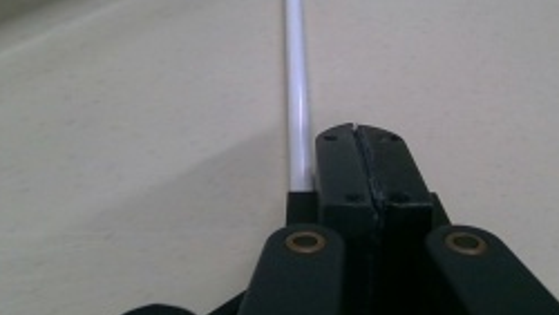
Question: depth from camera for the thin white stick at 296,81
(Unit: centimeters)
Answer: around 11.9 cm

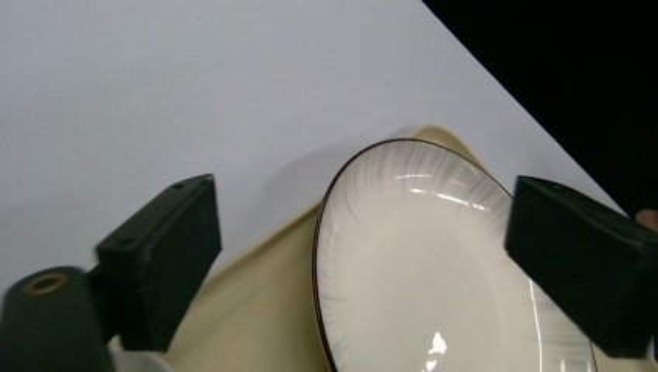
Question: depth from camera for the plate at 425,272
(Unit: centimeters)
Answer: around 20.7 cm

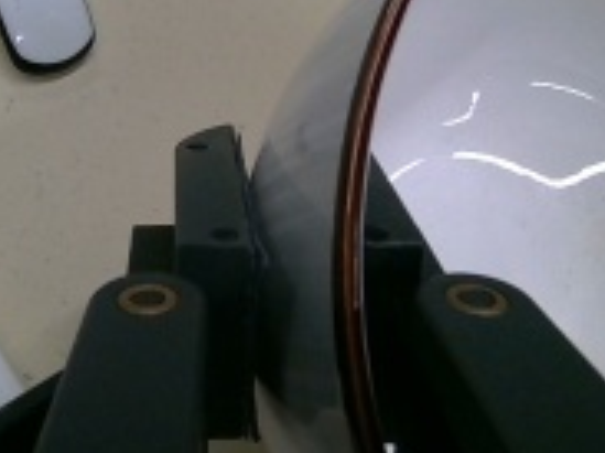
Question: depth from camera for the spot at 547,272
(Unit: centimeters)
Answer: around 16.7 cm

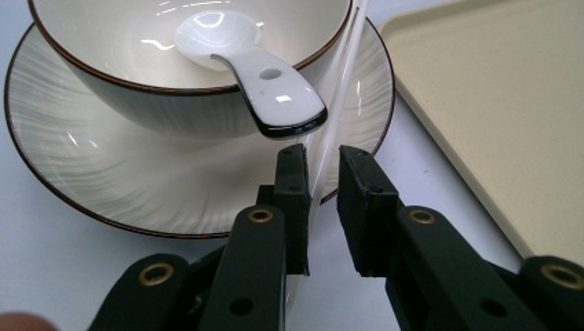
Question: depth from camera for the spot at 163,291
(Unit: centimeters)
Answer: around 5.4 cm

